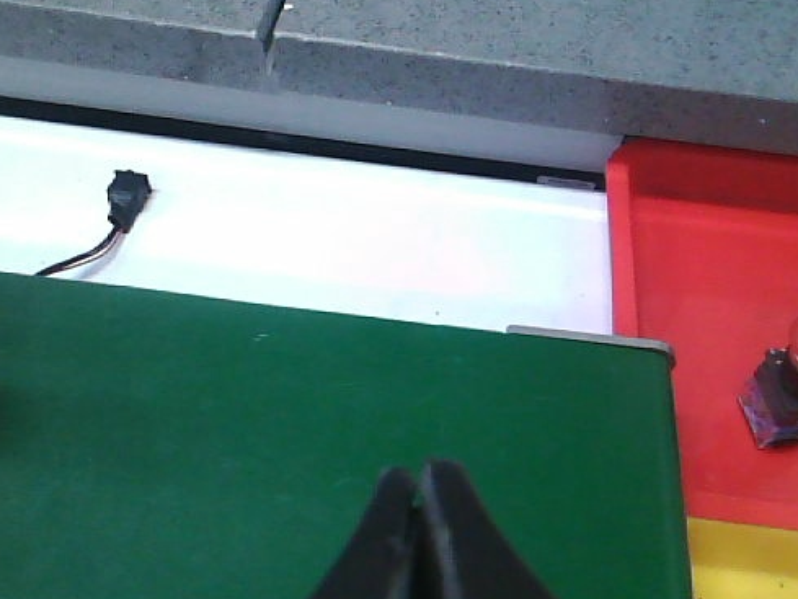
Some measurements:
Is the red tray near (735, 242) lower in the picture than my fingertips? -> No
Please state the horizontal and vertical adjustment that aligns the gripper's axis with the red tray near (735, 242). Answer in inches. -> 7.8 inches right; 2.7 inches down
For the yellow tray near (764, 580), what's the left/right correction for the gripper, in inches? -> 6.3 inches right
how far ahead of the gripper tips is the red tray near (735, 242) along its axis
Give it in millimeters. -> Roughly 398 millimeters
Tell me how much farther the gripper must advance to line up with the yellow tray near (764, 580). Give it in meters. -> Roughly 0.216 meters
